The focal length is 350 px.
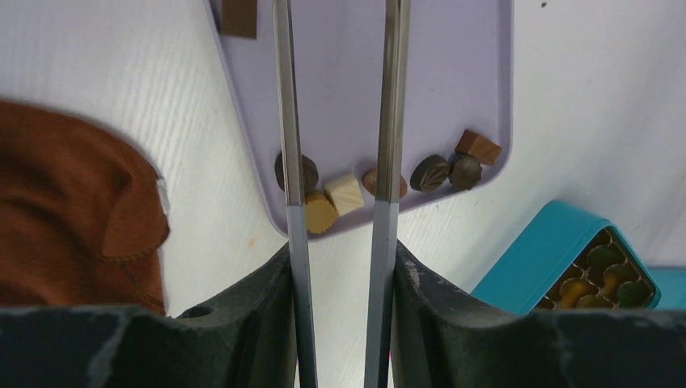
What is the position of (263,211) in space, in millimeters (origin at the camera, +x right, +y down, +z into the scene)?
(-66, 12, 269)

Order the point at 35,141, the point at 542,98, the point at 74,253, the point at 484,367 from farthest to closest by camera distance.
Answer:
the point at 542,98 > the point at 74,253 > the point at 35,141 > the point at 484,367

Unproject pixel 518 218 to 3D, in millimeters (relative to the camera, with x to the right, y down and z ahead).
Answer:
(177, 24, 363)

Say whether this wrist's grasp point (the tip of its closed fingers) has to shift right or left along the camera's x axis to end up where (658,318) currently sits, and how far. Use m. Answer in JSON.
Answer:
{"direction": "right", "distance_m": 0.032}

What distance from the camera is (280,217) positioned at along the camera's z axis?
269 millimetres

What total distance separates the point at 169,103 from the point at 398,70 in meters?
0.179

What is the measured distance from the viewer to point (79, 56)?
200 millimetres

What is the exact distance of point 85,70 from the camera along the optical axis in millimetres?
203

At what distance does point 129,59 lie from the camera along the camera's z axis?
0.685ft

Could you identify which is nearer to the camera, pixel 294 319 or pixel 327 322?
pixel 294 319

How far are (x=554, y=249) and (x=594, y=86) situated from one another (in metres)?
0.164

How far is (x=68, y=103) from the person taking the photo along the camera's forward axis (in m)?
0.206

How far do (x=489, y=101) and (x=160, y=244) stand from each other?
28.4 centimetres

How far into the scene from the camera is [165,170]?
0.775ft

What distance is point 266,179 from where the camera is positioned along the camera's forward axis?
0.846 ft

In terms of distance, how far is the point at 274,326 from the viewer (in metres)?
0.079

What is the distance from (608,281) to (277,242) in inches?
13.84

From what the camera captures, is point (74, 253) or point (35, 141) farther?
point (74, 253)

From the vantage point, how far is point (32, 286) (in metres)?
0.206

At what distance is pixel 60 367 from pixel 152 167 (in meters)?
0.227

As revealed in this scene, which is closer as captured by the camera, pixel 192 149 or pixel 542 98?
pixel 192 149

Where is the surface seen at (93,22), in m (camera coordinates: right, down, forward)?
(-0.146, -0.099, 0.197)

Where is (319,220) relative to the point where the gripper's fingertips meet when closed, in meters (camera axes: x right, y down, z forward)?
(-0.020, 0.000, 0.114)

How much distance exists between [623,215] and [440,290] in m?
0.458

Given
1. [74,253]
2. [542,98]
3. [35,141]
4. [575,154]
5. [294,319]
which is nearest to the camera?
[294,319]

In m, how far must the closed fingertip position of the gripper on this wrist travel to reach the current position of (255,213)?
0.137

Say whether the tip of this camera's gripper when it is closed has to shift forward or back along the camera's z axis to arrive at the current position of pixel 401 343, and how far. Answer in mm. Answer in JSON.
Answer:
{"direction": "back", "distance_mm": 55}
